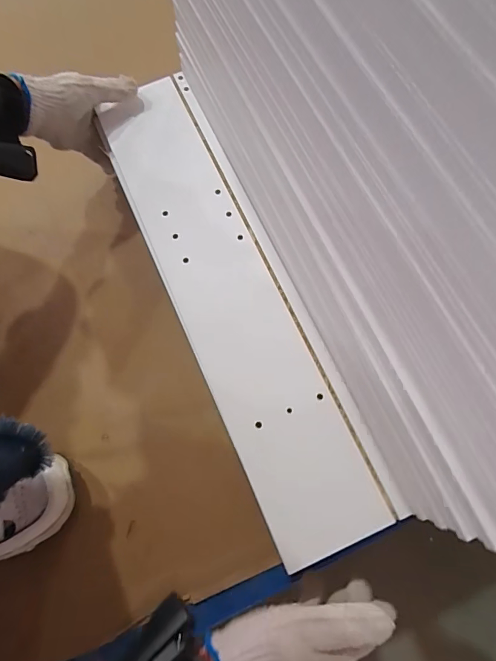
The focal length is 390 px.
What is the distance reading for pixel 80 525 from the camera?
0.44m

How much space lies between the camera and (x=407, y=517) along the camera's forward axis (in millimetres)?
341

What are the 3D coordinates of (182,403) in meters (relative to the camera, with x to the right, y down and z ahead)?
(-0.080, 0.090, 0.474)

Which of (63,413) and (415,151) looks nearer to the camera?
(415,151)

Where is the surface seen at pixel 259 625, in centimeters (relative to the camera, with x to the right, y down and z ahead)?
(0.9, 22.5, 29.5)

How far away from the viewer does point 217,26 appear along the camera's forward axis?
32.3 cm

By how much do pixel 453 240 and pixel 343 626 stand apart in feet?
0.93

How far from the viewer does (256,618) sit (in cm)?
30.5

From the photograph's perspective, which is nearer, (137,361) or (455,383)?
(455,383)

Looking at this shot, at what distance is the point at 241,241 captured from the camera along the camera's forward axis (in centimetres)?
42.2

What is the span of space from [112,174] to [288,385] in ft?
1.30

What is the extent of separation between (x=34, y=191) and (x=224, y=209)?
1.035 feet

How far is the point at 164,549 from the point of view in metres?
0.41

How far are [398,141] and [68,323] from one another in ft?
1.50

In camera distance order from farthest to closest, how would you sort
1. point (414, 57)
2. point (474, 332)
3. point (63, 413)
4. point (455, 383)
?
1. point (63, 413)
2. point (455, 383)
3. point (474, 332)
4. point (414, 57)

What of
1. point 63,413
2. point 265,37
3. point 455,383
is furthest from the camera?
point 63,413

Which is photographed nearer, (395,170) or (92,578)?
(395,170)

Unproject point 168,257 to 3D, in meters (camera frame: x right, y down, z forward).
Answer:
(-0.086, -0.079, 0.422)

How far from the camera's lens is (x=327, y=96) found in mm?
209

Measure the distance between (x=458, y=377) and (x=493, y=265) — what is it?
74 millimetres

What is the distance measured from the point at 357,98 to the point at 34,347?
0.47m

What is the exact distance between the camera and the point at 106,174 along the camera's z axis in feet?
1.79

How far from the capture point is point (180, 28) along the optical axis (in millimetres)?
422
